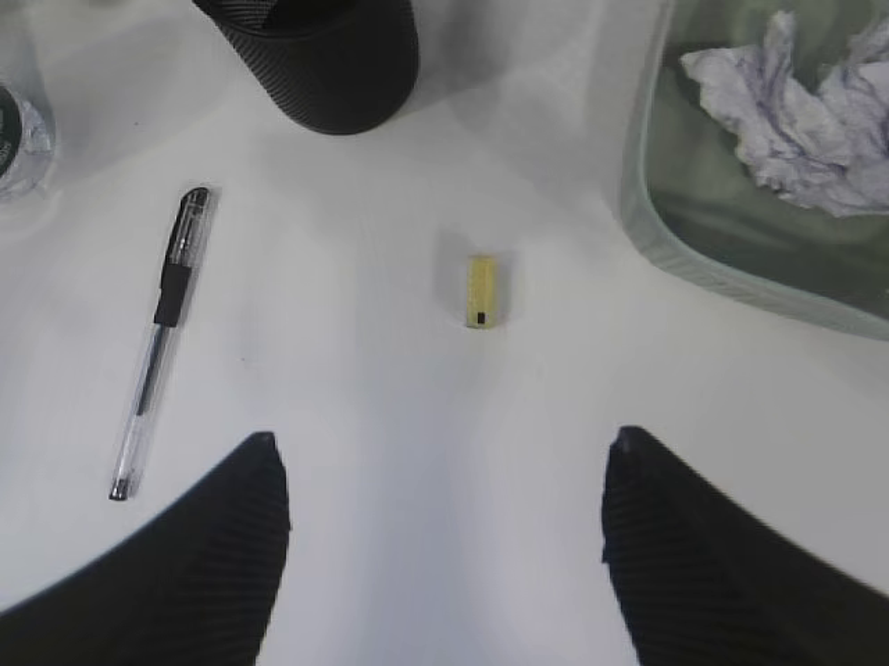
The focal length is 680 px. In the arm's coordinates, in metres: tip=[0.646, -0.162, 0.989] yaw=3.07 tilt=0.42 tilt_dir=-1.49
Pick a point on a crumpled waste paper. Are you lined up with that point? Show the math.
Crumpled waste paper: at (806, 113)
Where the gripper would land: (462, 354)
Offset right in the image ≈ 0.147 m
Offset up in the image ≈ 0.104 m
Image right, in the arm's axes = (cos(yaw), sin(yaw)) = (cos(3.07), sin(3.07)) = (-0.997, 0.072)
Image up, in the arm's axes = (-sin(yaw), cos(yaw)) = (-0.072, -0.997)
Move = offset right × image right + offset up × image up = 0.147 × (-0.997, 0.072) + 0.104 × (-0.072, -0.997) = (-0.154, -0.093) m
Goal = tip + move = (0.646, -0.162) + (-0.154, -0.093) = (0.492, -0.255) m
Length of the move = √((-0.154)² + (-0.093)²) = 0.180 m
Lined up (within 0.02 m)? 0.180 ≥ 0.02, so no
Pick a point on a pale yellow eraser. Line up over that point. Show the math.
Pale yellow eraser: at (482, 290)
Where the gripper would land: (462, 354)
Offset right in the image ≈ 0.010 m
Offset up in the image ≈ 0.030 m
Image right, in the arm's axes = (cos(yaw), sin(yaw)) = (cos(3.07), sin(3.07)) = (-0.997, 0.072)
Image up, in the arm's axes = (-sin(yaw), cos(yaw)) = (-0.072, -0.997)
Move = offset right × image right + offset up × image up = 0.010 × (-0.997, 0.072) + 0.030 × (-0.072, -0.997) = (-0.012, -0.029) m
Goal = tip + move = (0.646, -0.162) + (-0.012, -0.029) = (0.634, -0.191) m
Length of the move = √((-0.012)² + (-0.029)²) = 0.031 m
Already lined up (within 0.02 m)? 0.031 ≥ 0.02, so no
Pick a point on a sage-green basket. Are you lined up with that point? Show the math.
Sage-green basket: at (750, 236)
Where the gripper would land: (462, 354)
Offset right in the image ≈ 0.134 m
Offset up in the image ≈ 0.055 m
Image right, in the arm's axes = (cos(yaw), sin(yaw)) = (cos(3.07), sin(3.07)) = (-0.997, 0.072)
Image up, in the arm's axes = (-sin(yaw), cos(yaw)) = (-0.072, -0.997)
Move = offset right × image right + offset up × image up = 0.134 × (-0.997, 0.072) + 0.055 × (-0.072, -0.997) = (-0.138, -0.045) m
Goal = tip + move = (0.646, -0.162) + (-0.138, -0.045) = (0.508, -0.207) m
Length of the move = √((-0.138)² + (-0.045)²) = 0.145 m
Lined up (within 0.02 m)? 0.145 ≥ 0.02, so no
